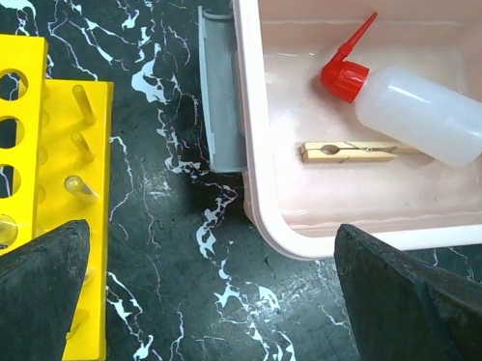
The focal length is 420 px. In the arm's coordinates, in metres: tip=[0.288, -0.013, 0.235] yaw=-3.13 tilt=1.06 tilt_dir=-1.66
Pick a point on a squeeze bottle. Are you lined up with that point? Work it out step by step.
Squeeze bottle: pixel (407, 106)
Where the gripper would land if lowered vertically: (170, 243)
Error right in the picture ≈ 0.194 m
Error up in the picture ≈ 0.115 m
Picture right, in the arm's axes = (cos(yaw), sin(yaw)) = (cos(-3.13), sin(-3.13)) = (-1.000, -0.012)
Picture up, in the arm's axes = (-sin(yaw), cos(yaw)) = (0.012, -1.000)
Move = error right × picture right + error up × picture up = 0.194 × (-1.000, -0.012) + 0.115 × (0.012, -1.000) = (-0.193, -0.117) m
Goal = tip + move = (0.288, -0.013) + (-0.193, -0.117) = (0.095, -0.130) m
Length of the move = √((-0.193)² + (-0.117)²) = 0.226 m
Lined up (within 0.02 m)? 0.226 ≥ 0.02, so no
